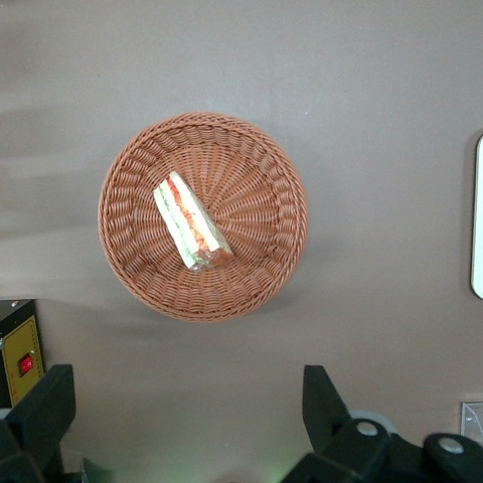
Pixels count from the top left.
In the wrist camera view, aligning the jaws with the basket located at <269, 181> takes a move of 3.3 inches to the right and 3.1 inches up.
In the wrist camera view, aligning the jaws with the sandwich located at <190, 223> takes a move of 1.0 inches to the left and 1.0 inches up.
